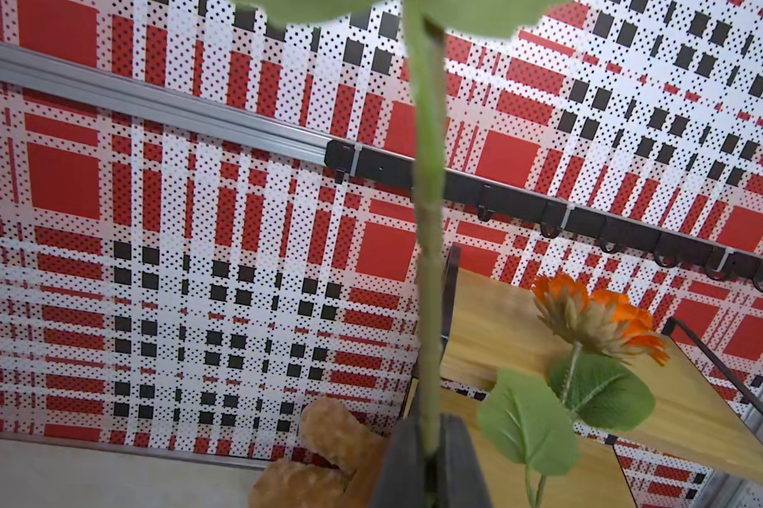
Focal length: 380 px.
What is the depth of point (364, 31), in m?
0.394
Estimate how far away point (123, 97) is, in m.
0.363
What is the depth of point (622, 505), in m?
0.436
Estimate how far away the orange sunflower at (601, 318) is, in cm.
28.8
